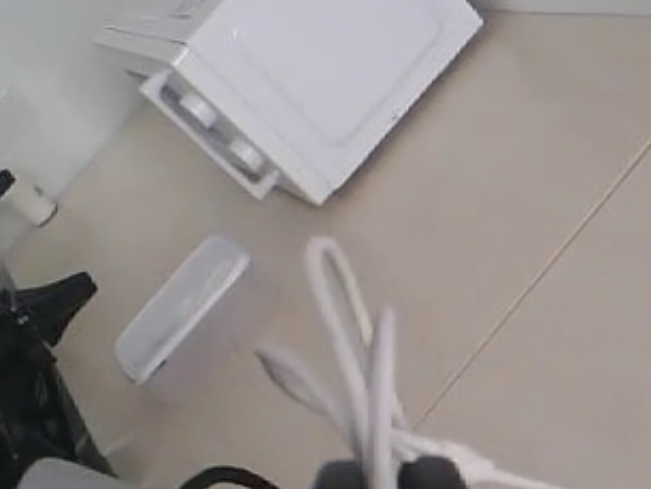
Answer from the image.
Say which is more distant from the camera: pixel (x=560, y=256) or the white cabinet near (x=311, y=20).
the white cabinet near (x=311, y=20)
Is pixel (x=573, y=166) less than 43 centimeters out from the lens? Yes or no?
no
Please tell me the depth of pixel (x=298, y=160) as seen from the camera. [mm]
approx. 1200 millimeters
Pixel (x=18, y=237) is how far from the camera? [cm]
approx. 209.3 centimeters
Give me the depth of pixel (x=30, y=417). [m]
approx. 1.147 meters
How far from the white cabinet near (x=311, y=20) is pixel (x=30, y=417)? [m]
approx. 0.529 meters
